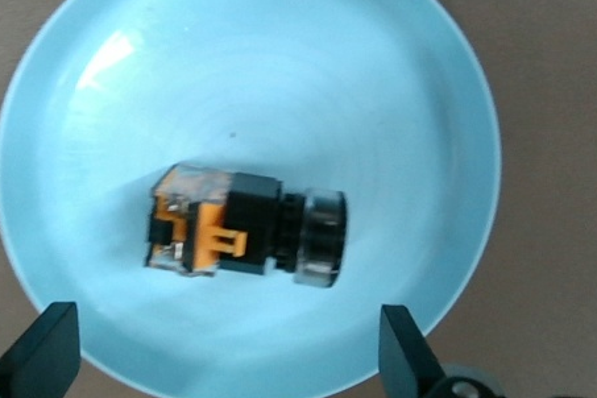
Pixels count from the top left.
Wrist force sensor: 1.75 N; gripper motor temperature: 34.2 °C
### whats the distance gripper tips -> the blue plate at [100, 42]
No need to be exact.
108mm.

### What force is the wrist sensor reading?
The wrist force sensor reads 1.75 N.

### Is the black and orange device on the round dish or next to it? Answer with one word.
On

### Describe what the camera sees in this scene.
A round, light blue dish sits on a brownish-grey surface. A small black and orange device with a clear cover and a round end lies on it. Two dark gripper fingers show at the bottom left and bottom right.

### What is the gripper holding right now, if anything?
Nothing, it's open and empty.

